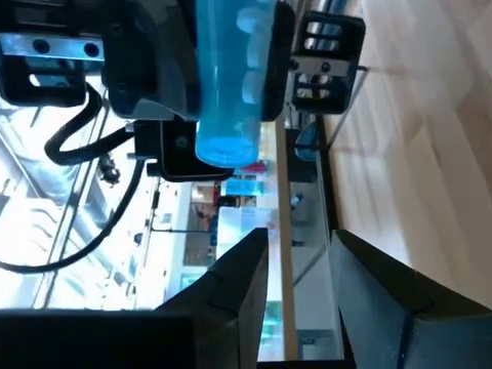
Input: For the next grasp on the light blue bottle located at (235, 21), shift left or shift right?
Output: left
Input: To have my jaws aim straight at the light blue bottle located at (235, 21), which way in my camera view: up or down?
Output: up
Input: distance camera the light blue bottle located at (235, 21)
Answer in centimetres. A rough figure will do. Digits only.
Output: 9
